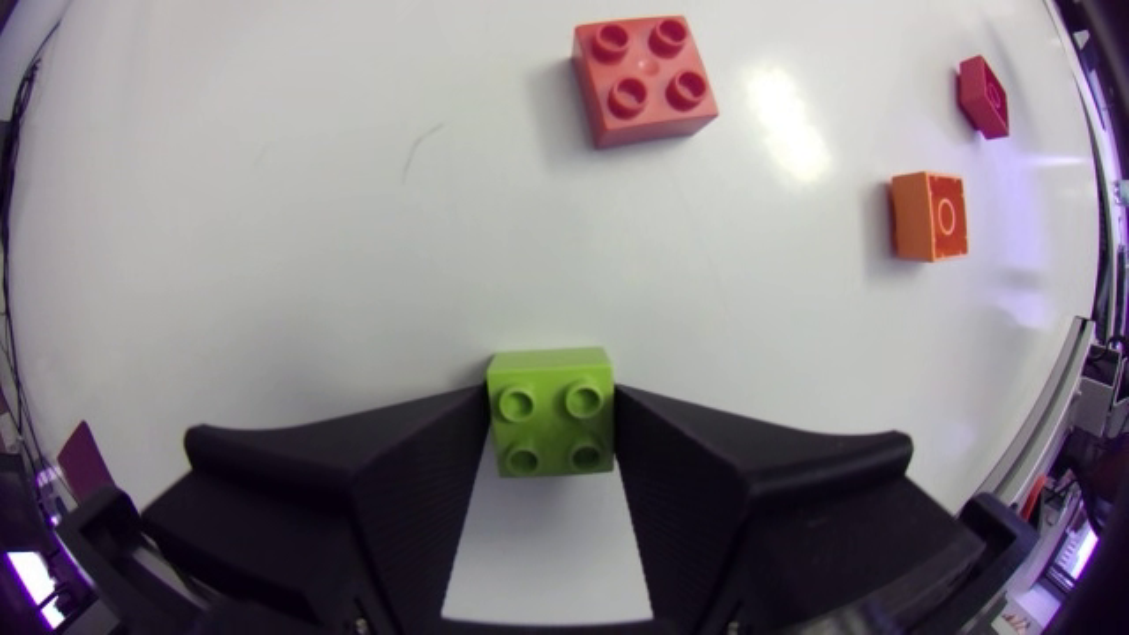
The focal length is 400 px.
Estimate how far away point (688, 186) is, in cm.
11.0
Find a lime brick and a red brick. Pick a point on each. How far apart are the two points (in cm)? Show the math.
Lime brick: pixel (551, 411), depth ≈ 9.4 cm
Red brick: pixel (644, 80), depth ≈ 8.9 cm
Difference across the image ≈ 8.6 cm
Depth difference = 9.4 − 8.9 = 0.5 cm
Distance = √(difference across the image² + depth difference²) = √(8.6² + 0.5²) = 8.6 cm
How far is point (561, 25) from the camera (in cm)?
10.5
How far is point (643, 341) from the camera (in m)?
0.114
